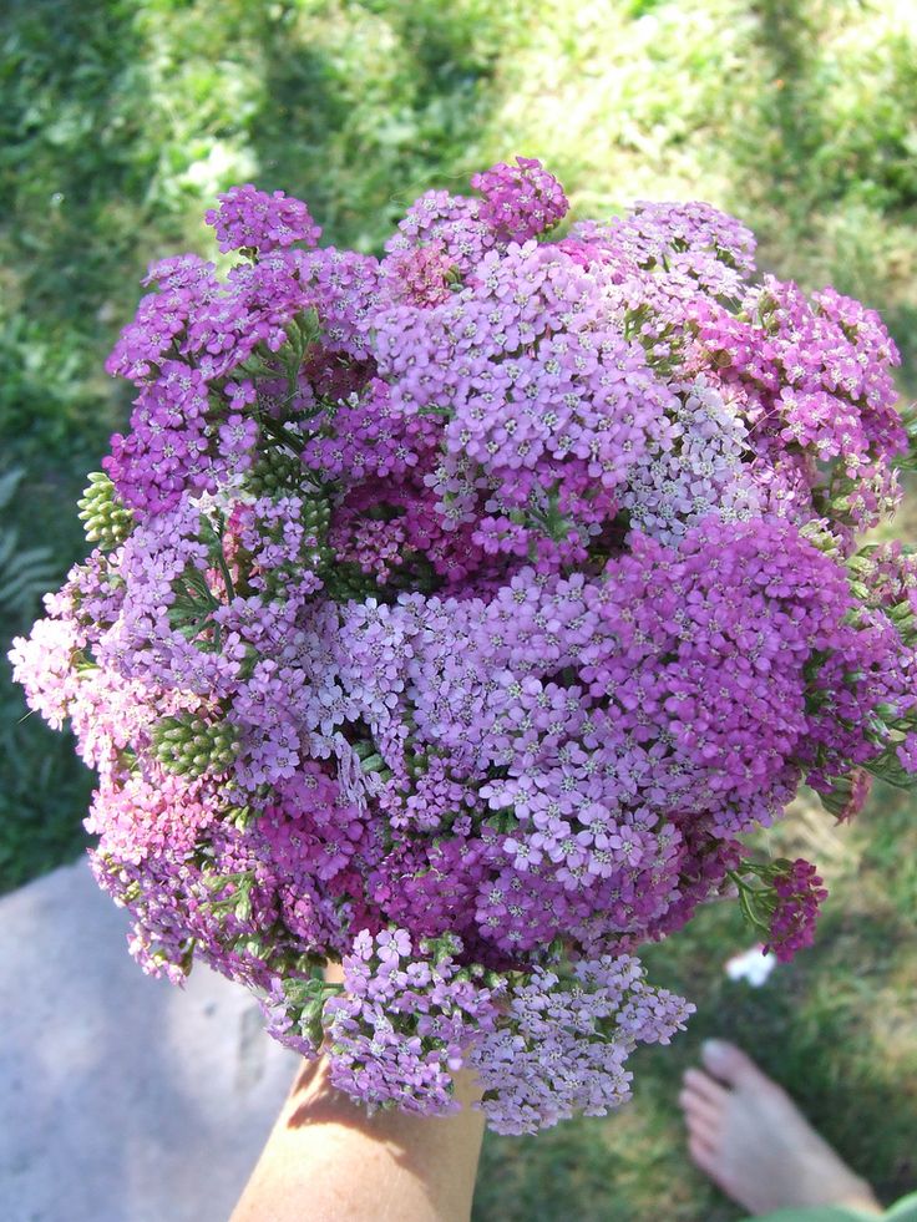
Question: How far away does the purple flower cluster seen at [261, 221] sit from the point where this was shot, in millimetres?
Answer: 475 mm from the camera.

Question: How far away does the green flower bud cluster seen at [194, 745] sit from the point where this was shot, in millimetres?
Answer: 454 mm from the camera.

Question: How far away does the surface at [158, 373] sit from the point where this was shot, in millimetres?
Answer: 467 mm from the camera.

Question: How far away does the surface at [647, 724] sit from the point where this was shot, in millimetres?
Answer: 440 mm from the camera.

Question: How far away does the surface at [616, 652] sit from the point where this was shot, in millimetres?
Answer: 440 mm from the camera.

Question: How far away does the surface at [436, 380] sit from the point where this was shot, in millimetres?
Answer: 442 mm from the camera.

